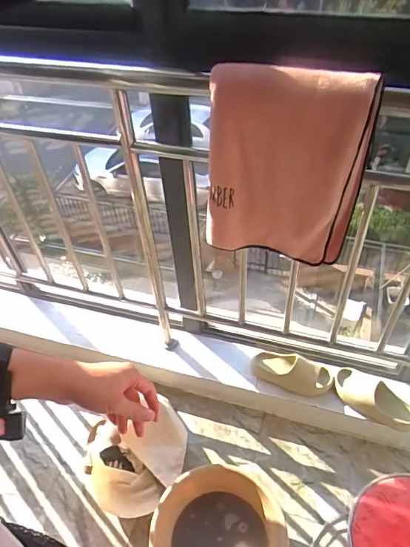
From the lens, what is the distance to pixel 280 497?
1.299m

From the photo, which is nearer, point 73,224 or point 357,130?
point 357,130

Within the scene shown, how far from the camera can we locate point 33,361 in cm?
45.2

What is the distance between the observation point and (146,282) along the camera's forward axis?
5.879ft

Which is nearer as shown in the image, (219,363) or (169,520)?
(169,520)

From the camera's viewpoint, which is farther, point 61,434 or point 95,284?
point 95,284

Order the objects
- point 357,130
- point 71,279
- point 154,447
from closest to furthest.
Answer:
point 357,130
point 154,447
point 71,279

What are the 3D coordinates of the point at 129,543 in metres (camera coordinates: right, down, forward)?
(-0.223, 0.793, 1.255)

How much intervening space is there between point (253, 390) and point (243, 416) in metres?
0.108

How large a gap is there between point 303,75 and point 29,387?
64.1 cm

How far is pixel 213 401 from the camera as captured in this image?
1527 mm

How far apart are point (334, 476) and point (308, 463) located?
8.4 centimetres

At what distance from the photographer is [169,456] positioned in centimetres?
136.6

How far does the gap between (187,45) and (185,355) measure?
1.008 m

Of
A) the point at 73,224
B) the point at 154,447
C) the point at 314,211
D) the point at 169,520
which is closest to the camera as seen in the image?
the point at 314,211

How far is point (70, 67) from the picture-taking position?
89.9 cm

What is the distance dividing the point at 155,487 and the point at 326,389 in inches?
24.28

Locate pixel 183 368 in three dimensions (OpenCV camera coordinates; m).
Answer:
(-0.078, 0.336, 1.519)

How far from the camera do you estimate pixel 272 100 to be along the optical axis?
728 millimetres

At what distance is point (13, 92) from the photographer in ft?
3.809

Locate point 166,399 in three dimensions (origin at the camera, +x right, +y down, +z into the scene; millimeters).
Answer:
(-138, 445, 1515)

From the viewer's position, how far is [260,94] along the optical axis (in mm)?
725

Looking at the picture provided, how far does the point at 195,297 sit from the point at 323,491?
0.707 m
